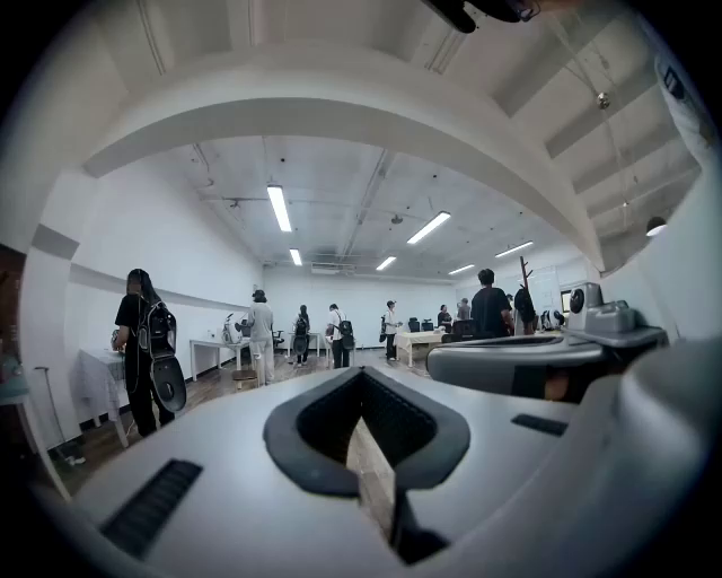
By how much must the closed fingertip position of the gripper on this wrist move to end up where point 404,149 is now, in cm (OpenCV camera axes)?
(23.9, -80.2, 67.2)

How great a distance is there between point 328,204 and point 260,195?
1258mm

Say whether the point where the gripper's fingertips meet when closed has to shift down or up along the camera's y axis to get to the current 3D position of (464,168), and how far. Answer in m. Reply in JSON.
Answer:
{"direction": "up", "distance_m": 0.807}

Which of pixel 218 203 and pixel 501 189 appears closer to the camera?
pixel 501 189

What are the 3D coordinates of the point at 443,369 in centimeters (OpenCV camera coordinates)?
(5.0, 5.1, 8.9)

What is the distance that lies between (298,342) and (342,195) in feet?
11.538

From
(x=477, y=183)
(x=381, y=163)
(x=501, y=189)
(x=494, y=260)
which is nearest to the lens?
(x=501, y=189)

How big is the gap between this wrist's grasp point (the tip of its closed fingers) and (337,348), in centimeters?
318.2

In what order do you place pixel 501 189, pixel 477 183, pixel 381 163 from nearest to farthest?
1. pixel 501 189
2. pixel 381 163
3. pixel 477 183

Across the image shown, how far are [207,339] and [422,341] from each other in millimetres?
4626

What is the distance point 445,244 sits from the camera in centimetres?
507.5

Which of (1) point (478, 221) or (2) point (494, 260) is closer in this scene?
(1) point (478, 221)

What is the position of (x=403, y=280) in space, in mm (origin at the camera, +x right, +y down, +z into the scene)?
(1661, -146, 6374)

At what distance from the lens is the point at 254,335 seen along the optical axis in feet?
8.356

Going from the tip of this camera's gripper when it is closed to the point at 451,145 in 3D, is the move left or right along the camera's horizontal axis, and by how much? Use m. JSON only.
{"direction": "right", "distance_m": 0.504}

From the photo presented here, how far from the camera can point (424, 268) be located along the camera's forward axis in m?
6.297

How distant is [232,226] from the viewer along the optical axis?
301.9cm

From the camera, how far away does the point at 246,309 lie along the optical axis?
4251 mm

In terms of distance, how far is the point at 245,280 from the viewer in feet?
13.288

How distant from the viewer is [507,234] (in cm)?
420.7

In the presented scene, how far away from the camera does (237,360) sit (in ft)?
7.479

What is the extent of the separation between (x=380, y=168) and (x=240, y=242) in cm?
353.8

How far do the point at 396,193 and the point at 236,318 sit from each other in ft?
15.223

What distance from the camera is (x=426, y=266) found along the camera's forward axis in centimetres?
631.6

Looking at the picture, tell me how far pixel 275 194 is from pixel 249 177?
72.7cm

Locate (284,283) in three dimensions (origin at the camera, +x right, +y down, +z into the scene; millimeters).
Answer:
(-2519, -13, 5428)
